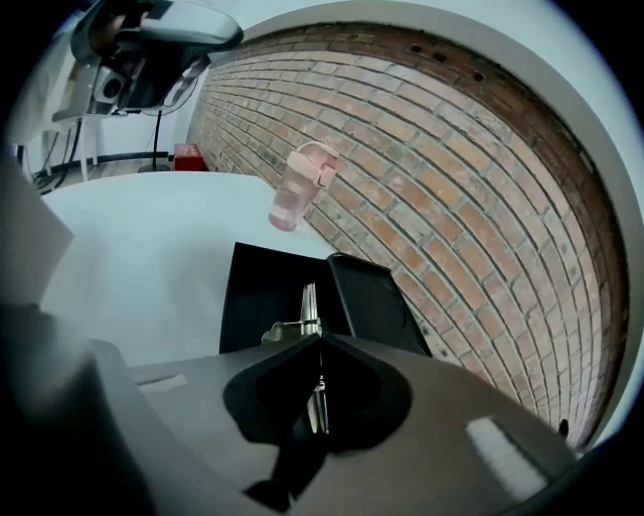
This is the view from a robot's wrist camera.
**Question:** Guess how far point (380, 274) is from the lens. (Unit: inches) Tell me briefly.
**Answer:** The camera sees point (380, 274) at a depth of 10.1 inches.

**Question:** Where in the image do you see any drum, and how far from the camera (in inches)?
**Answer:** I can't spot any drum.

